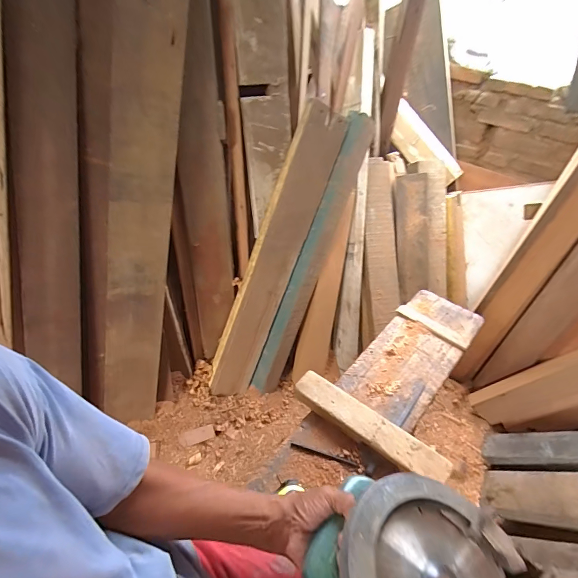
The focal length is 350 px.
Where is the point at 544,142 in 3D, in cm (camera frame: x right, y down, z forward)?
(95.5, -55.0, 129.8)

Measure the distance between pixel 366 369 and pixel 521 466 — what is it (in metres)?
0.71

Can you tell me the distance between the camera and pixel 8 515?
0.717 ft

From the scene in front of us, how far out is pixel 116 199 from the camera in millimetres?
733

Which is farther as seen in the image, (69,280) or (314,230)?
(314,230)

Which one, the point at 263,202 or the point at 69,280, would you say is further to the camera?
the point at 263,202

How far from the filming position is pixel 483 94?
53.40 inches

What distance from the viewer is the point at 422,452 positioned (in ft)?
2.10

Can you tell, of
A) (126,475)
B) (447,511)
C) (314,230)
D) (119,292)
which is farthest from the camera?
(314,230)

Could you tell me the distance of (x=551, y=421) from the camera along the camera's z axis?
121.2cm

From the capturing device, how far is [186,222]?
895mm

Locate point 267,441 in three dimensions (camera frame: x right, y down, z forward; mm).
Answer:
(-65, 465, 1059)

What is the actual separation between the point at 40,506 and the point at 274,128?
2.933ft

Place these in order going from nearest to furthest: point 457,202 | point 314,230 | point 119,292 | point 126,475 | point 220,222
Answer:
point 126,475
point 119,292
point 220,222
point 314,230
point 457,202

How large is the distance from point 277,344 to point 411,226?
0.67 meters

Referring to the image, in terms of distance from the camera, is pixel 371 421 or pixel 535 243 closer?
pixel 371 421

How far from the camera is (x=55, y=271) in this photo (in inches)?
28.02

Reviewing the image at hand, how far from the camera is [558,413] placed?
1203 mm

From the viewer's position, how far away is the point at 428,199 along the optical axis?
4.373 feet

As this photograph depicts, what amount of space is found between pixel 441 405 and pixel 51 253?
4.406 feet

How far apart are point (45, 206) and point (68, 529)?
59.5cm

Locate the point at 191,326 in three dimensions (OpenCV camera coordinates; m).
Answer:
(-0.298, 0.113, 1.059)

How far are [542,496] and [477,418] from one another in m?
0.37
